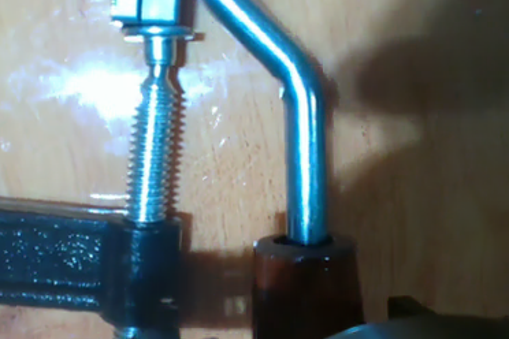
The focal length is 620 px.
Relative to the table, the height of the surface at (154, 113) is 1.7 cm.
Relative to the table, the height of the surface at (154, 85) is 1.7 cm.
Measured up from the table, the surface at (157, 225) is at 2.1 cm.
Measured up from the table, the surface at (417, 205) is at 0.0 cm.
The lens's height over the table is 22.9 cm.
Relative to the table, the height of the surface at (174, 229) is 1.8 cm.
